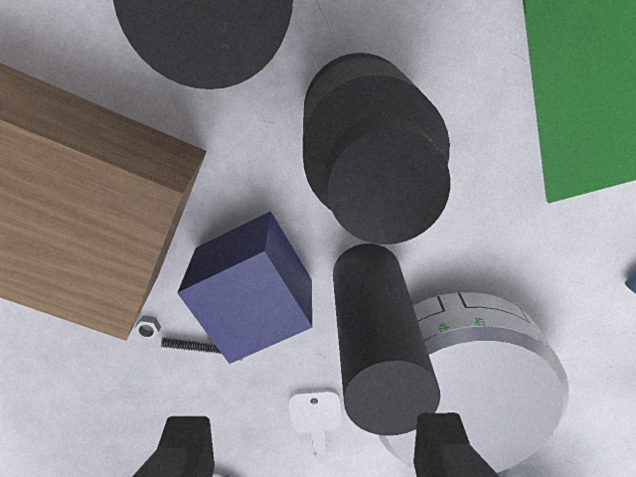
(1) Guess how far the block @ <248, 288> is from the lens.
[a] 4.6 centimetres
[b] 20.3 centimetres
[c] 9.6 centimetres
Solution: [b]
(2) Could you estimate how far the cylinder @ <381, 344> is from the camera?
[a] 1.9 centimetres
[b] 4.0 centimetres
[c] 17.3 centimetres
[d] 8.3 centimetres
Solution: [c]
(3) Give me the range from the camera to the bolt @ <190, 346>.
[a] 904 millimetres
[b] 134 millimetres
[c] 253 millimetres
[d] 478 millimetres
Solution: [c]
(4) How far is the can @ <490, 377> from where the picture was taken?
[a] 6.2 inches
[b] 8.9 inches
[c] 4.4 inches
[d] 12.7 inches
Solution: [b]
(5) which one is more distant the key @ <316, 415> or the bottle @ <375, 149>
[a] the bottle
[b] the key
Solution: [b]
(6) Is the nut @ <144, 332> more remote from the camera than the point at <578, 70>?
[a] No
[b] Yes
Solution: [b]
